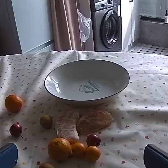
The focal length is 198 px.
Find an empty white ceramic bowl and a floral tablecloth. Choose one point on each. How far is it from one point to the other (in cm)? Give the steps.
Empty white ceramic bowl: at (86, 81), depth ≈ 52.3 cm
Floral tablecloth: at (153, 108), depth ≈ 40.4 cm
Gap in the image plane ≈ 15.4 cm
Depth gap = 52.3 − 40.4 = 11.9 cm
Straight-line distance = √(gap in the image plane² + depth gap²) = √(15.4² + 11.9²) = 19.5 cm
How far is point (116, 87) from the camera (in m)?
0.474
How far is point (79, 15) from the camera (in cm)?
159.0
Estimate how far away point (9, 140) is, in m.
0.367
